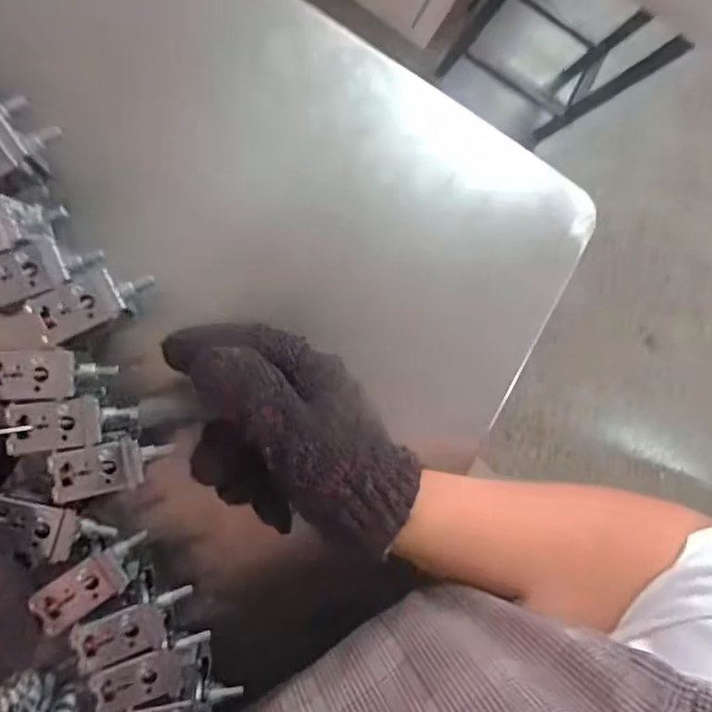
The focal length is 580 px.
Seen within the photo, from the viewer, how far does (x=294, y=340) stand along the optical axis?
289mm

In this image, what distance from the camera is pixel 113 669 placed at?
281mm

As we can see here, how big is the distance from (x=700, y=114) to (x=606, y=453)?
0.98 meters

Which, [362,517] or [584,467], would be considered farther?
[584,467]

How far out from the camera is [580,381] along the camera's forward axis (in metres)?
1.43

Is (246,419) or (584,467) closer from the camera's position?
(246,419)

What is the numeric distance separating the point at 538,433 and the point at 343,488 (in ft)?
4.14

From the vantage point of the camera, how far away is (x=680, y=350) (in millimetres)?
1485

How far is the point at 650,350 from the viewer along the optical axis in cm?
150.2

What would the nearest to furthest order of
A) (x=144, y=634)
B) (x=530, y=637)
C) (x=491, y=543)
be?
(x=530, y=637) → (x=144, y=634) → (x=491, y=543)

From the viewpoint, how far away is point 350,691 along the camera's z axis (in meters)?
0.26

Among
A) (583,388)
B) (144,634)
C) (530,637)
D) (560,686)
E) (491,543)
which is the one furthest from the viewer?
(583,388)

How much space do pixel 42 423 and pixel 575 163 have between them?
55.07 inches

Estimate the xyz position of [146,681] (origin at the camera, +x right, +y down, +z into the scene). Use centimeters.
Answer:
(-9.8, 15.2, 28.5)

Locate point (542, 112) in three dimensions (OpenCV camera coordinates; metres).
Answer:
(0.442, -0.578, 1.336)

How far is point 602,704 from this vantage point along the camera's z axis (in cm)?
21.1

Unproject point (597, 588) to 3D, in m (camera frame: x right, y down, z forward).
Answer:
(0.123, 0.117, 0.301)

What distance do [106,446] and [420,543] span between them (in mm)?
164

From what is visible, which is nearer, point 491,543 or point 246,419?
point 246,419

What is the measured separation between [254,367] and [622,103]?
4.450 feet

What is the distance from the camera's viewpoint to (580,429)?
143.8cm

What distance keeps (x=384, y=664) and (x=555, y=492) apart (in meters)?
0.12

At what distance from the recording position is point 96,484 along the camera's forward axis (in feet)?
0.91
